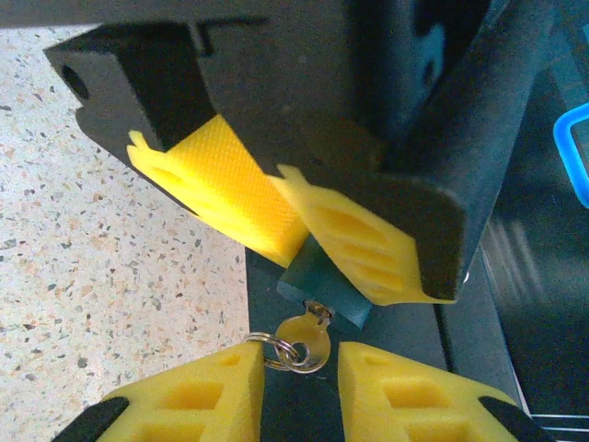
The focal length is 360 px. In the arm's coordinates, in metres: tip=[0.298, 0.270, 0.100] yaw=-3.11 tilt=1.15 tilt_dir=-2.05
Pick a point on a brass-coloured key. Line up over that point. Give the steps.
Brass-coloured key: pixel (310, 343)
Where the gripper would land: (301, 358)
Offset right in the image: about 0.000 m
Offset up in the image: about 0.003 m
Image right, in the arm's axes = (cos(yaw), sin(yaw)) = (cos(-3.11), sin(-3.11)) = (-1.000, -0.032)
Image up, in the arm's axes = (-sin(yaw), cos(yaw)) = (0.032, -1.000)
Move = offset right * image right + offset up * image up = 0.000 * (-1.000, -0.032) + 0.003 * (0.032, -1.000) = (0.000, -0.003) m
New position = tip + move = (0.298, 0.270) + (0.000, -0.003) = (0.298, 0.267) m
Length of the move = sqrt(0.000^2 + (-0.003)^2) = 0.003 m
Lined up to begin with (within 0.02 m)? 0.003 < 0.02, so yes
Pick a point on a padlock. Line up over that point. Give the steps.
Padlock: pixel (324, 281)
Where the gripper would land: (301, 358)
Offset right in the image: about -0.002 m
Offset up in the image: about 0.018 m
Image right, in the arm's axes = (cos(yaw), sin(yaw)) = (cos(-3.11), sin(-3.11)) = (-1.000, -0.032)
Image up, in the arm's axes = (-sin(yaw), cos(yaw)) = (0.032, -1.000)
Move = offset right * image right + offset up * image up = -0.002 * (-1.000, -0.032) + 0.018 * (0.032, -1.000) = (0.003, -0.018) m
New position = tip + move = (0.298, 0.270) + (0.003, -0.018) = (0.301, 0.252) m
Length of the move = sqrt(0.003^2 + (-0.018)^2) = 0.018 m
Lined up to begin with (within 0.02 m)? 0.018 < 0.02, so yes
